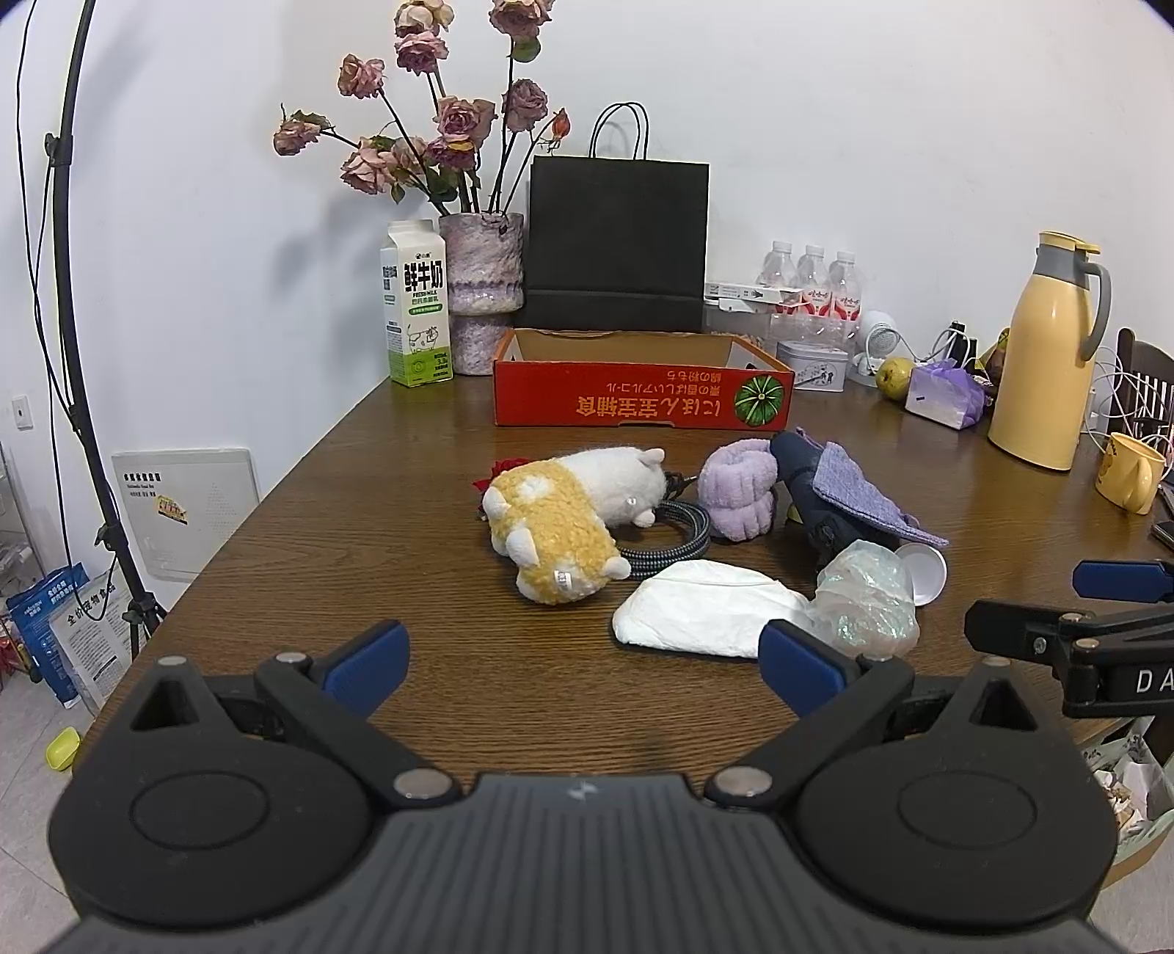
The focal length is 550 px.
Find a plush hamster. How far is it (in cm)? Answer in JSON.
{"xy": [548, 511], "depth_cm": 29.6}
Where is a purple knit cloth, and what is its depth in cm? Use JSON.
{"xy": [735, 481], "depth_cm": 34.8}
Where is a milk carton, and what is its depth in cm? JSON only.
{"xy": [413, 263], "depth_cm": 65.7}
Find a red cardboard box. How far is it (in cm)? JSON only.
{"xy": [585, 379], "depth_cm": 55.0}
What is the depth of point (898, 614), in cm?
22.5
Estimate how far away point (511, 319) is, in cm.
75.7
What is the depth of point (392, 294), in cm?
67.7
